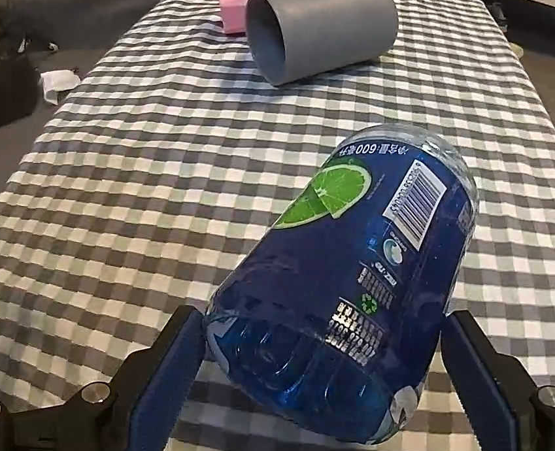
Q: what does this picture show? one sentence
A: A gripper is around a blue-labelled bottle lying on a checked cloth, with a grey cylindrical object further back.
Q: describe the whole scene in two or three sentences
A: A clear bottle with a blue label and blue contents lies between two dark gripper fingers on a black, grey and white checked cloth. Behind it a grey cylindrical object is on its side, with a bit of something pink next to it. The areas around the cloth are dark, with a small white item off to the left.
Q: Could you check which is nearer to the camera, the grey cup located at (x=322, y=40) or the point at (x=329, y=380)? Tell me briefly.
A: The point at (x=329, y=380), it seems.
Q: Could you estimate how far the point at (x=435, y=221) is from the camera, in centimetres? Answer in a sentence.
A: I'd estimate 12.2 centimetres.
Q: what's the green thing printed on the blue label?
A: cut lime
